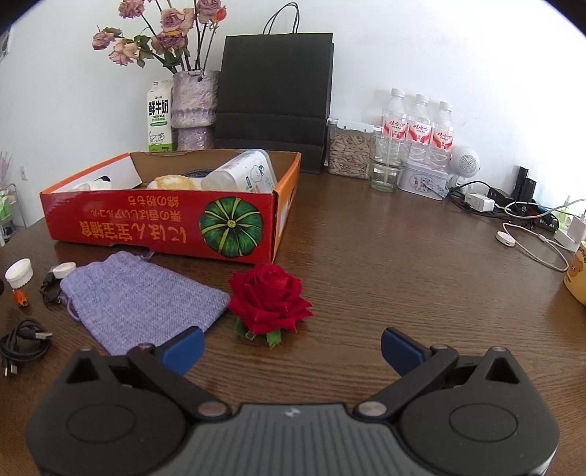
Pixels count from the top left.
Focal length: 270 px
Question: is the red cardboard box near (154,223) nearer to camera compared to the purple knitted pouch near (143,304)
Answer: no

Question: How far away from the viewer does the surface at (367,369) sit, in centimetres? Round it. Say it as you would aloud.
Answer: seventeen centimetres

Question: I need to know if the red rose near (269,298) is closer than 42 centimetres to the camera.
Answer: yes

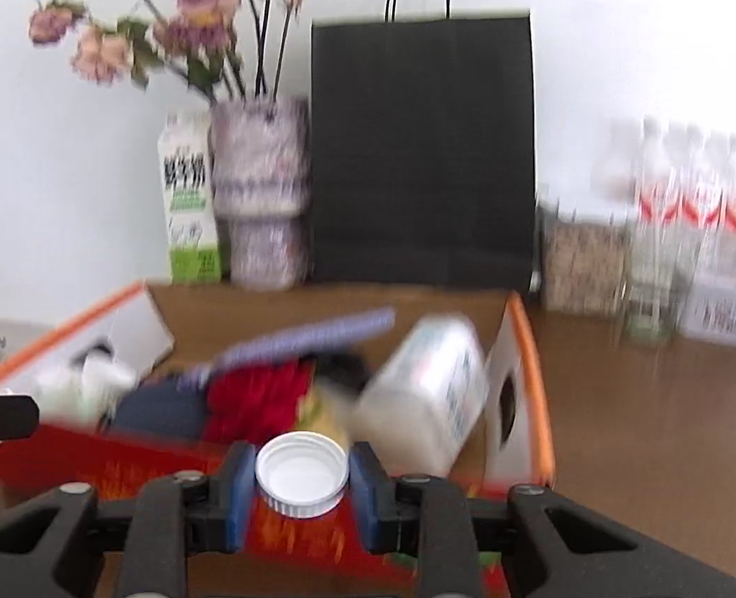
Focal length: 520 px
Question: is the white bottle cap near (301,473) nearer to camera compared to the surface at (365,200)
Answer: yes

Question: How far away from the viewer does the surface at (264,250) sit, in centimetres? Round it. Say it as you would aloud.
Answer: sixty-five centimetres

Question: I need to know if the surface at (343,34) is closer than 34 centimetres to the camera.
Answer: no

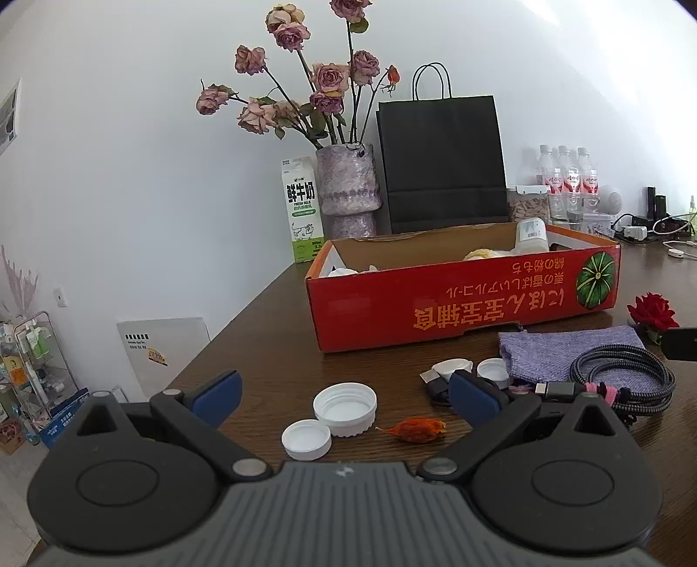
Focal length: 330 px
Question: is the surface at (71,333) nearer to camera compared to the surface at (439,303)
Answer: no

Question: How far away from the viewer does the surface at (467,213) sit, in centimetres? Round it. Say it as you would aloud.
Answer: sixty-four centimetres

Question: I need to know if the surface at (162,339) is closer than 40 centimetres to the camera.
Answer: no

